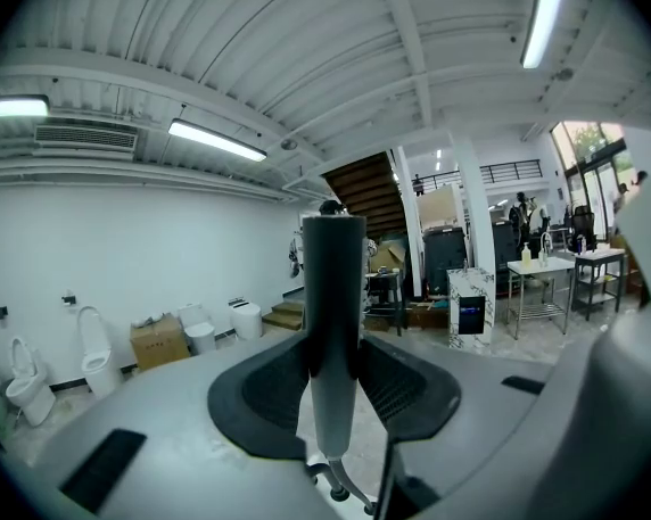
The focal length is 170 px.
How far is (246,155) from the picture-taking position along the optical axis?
70.12 inches

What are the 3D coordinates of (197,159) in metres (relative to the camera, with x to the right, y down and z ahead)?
(-2.009, -1.530, 2.064)

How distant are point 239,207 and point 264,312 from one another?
2154 millimetres

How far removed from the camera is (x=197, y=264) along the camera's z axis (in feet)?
7.67

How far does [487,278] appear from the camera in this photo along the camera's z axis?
51.09 inches

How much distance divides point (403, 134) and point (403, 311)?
2439 mm

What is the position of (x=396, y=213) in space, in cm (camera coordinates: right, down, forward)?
(165.4, -107.9, 370.8)

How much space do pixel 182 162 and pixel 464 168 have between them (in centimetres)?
403.0

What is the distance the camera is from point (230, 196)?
2838mm

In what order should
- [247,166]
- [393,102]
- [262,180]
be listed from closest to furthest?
[393,102]
[247,166]
[262,180]

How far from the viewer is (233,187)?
2.55 metres

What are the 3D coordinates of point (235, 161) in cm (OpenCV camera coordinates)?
(-149.2, -160.2, 236.6)

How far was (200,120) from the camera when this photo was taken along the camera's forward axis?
134.0cm

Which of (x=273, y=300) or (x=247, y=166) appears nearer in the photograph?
(x=247, y=166)

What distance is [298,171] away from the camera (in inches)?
121.64

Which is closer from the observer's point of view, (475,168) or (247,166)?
(475,168)

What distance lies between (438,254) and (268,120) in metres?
2.82

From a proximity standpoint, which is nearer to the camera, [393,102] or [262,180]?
[393,102]

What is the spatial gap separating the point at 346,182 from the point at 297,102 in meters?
1.94

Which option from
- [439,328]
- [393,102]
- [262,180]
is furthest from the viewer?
[262,180]

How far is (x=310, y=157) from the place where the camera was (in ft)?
7.74

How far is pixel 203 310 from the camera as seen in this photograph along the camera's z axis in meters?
2.23

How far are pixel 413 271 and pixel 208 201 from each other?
3466 mm
